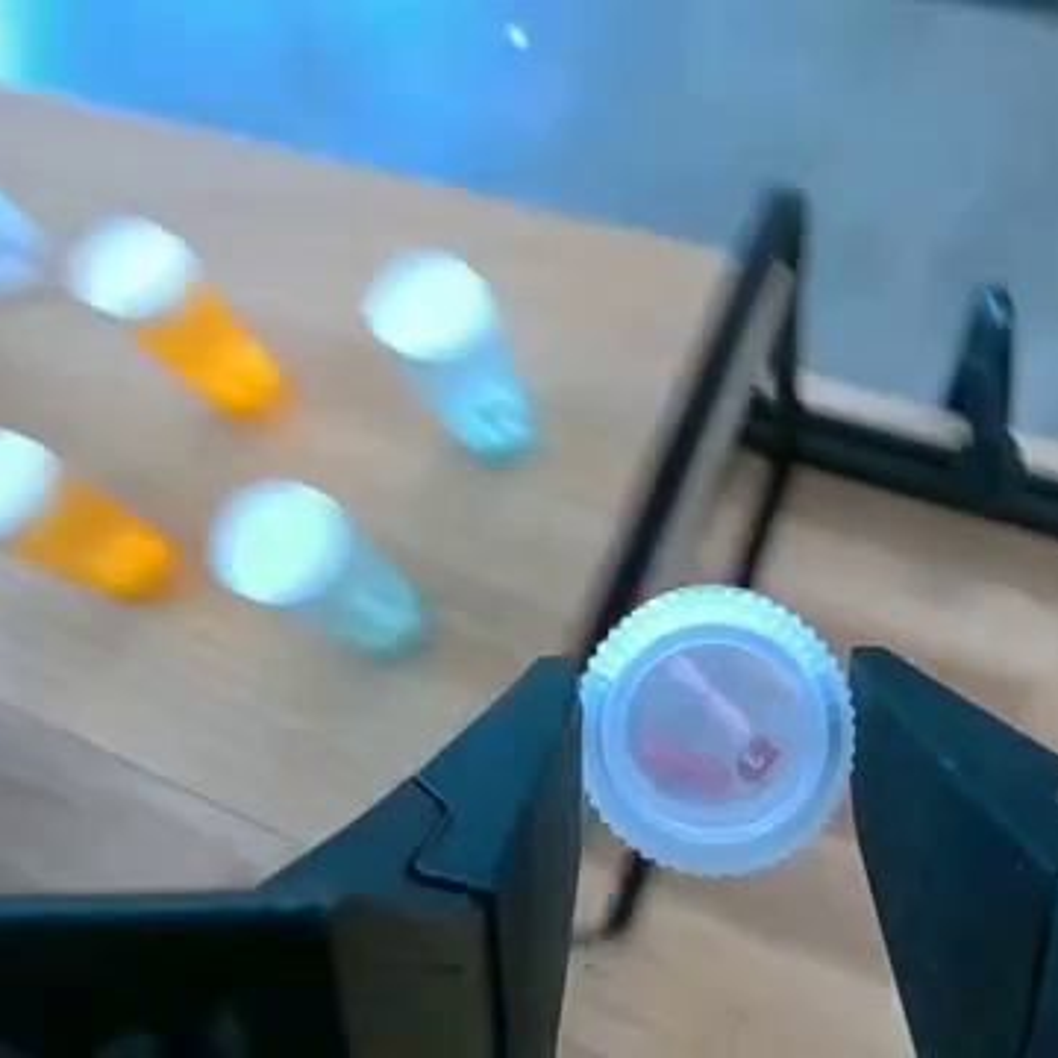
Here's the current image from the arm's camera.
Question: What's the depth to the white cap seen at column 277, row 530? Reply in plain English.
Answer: 7.8 in or so.

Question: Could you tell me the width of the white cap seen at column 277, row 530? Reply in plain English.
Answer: Probably around 1.2 in.

